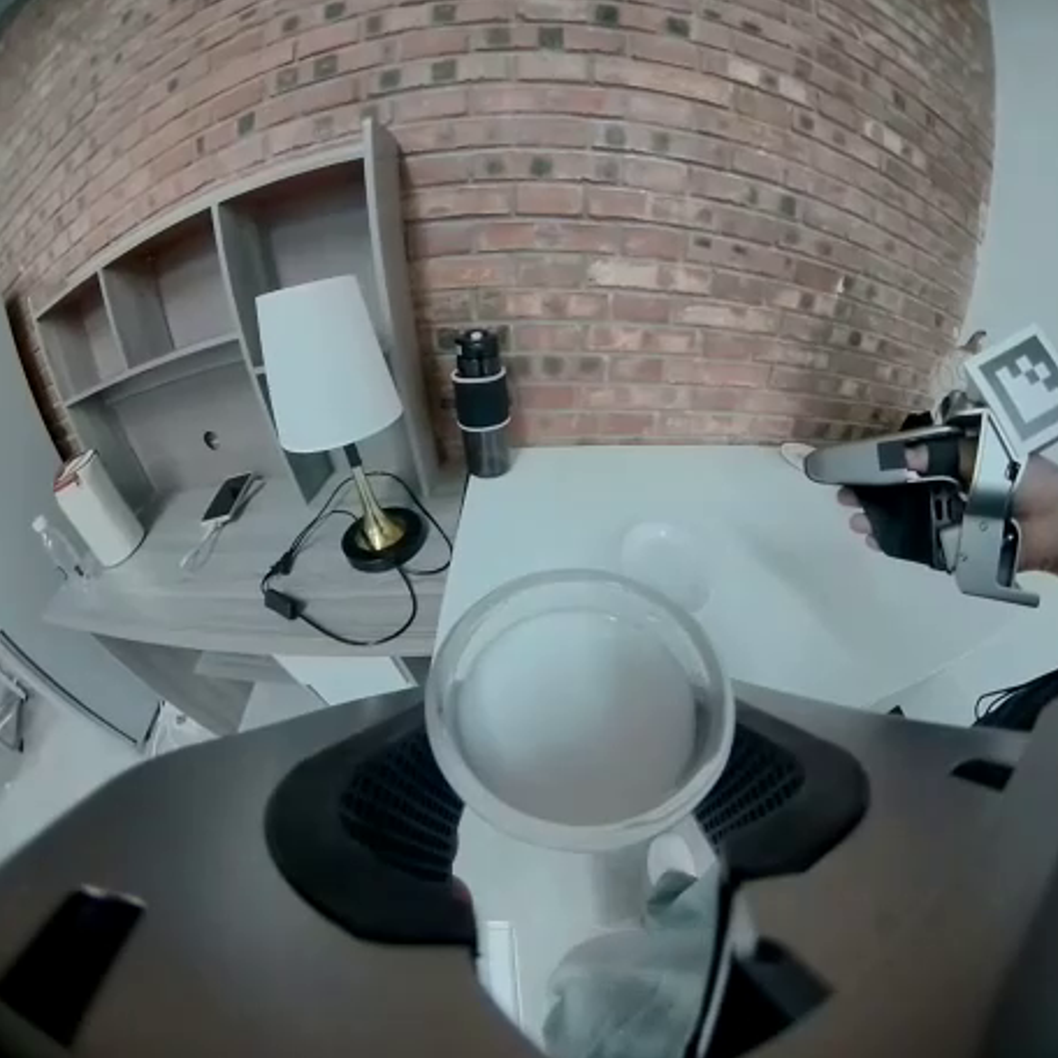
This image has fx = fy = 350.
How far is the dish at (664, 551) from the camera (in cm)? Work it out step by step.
True span ≈ 13.3 cm
Opposite edges: (627, 531), (708, 581)
Span in the image = sqrt((708 - 627)^2 + (581 - 531)^2) = 95 px
Distance from the camera = focal length * true span / span in the image = 350 * 13.3 / 95 = 49.0 cm
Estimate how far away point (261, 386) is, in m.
0.441
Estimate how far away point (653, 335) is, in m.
0.613
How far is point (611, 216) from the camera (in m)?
0.477
